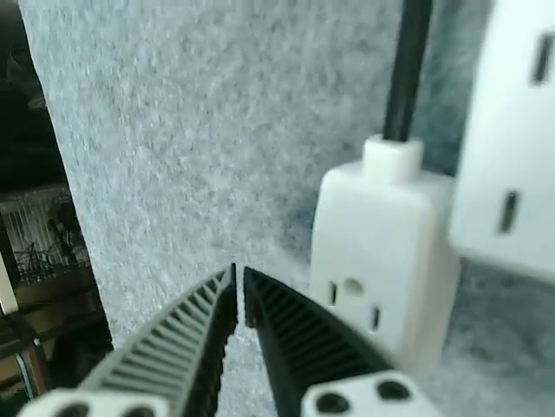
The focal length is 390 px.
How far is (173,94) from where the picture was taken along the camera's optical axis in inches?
7.00

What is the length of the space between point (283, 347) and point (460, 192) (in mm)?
54

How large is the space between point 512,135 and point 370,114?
0.043 meters

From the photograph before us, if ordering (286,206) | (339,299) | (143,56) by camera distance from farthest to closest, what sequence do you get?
(143,56)
(286,206)
(339,299)

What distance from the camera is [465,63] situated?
95 millimetres

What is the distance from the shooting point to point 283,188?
148mm

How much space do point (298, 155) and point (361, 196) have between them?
0.130ft

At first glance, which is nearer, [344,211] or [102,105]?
[344,211]

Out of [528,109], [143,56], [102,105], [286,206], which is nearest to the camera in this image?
[528,109]

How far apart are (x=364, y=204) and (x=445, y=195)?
0.065 ft

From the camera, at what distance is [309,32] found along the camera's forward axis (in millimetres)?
122

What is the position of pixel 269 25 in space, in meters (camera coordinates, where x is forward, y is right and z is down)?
(0.131, -0.002, -0.061)

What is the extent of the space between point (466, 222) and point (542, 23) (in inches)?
1.62

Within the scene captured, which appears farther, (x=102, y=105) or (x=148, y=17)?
(x=102, y=105)

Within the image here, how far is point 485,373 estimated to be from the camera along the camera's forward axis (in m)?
0.111

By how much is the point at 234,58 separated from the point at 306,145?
0.044 metres

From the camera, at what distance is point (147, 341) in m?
0.092

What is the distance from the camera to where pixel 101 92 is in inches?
8.82

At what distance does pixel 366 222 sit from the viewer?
0.345 ft

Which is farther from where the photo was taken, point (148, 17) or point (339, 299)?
point (148, 17)

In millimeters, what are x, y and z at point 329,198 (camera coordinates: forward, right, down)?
(111, 15, -3)

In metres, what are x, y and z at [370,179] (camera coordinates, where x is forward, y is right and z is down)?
(0.102, 0.025, -0.008)

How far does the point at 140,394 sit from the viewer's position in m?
0.078
